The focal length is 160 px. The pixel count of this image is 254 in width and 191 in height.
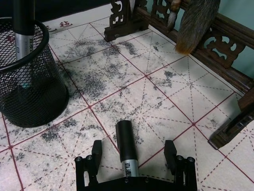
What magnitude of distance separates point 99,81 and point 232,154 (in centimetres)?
20.2

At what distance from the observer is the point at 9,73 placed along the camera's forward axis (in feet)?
0.427

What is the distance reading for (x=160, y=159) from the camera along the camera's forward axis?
0.178 m

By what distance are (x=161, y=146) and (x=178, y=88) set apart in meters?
0.098

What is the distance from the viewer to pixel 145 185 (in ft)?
0.324

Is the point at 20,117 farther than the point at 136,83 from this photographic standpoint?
No

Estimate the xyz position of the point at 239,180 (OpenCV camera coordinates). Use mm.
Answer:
(124, 92, 168)

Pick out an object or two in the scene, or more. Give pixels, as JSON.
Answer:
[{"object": "black wire-mesh pen holder", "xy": [35, 91]}, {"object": "water-based marker", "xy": [126, 143]}]

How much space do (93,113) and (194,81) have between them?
16.9cm

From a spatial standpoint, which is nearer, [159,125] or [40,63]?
[40,63]

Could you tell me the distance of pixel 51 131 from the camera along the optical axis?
0.634ft

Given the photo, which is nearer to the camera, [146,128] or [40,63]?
[40,63]

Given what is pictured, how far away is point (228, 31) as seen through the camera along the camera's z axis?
0.535ft

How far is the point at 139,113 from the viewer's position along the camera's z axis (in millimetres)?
213

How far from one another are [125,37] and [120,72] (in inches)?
3.96

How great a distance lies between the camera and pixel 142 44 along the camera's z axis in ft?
1.007

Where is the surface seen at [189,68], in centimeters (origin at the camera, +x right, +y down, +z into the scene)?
(10.9, -4.7, 27.0)

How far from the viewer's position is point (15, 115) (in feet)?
0.574
